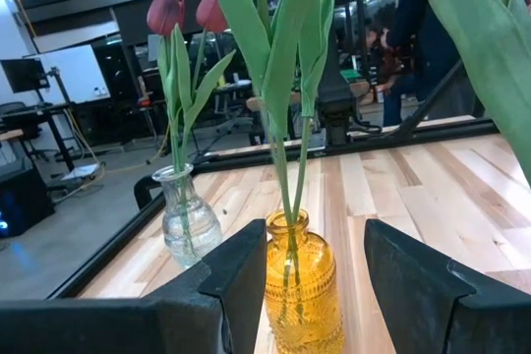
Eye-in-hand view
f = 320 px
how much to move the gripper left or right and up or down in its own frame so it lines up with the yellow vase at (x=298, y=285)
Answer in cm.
To line the gripper up with the yellow vase at (x=298, y=285) in its own frame, it should move 0.2 centimeters to the left and 9.6 centimeters down.
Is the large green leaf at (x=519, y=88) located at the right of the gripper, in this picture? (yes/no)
yes
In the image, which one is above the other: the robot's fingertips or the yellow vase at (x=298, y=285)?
In the image, the robot's fingertips are above the yellow vase at (x=298, y=285).
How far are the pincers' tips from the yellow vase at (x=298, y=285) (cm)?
13.5 centimeters away.
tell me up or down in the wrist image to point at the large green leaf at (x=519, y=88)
Shift up, then it points at the large green leaf at (x=519, y=88).
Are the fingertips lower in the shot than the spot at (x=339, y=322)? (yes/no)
No.
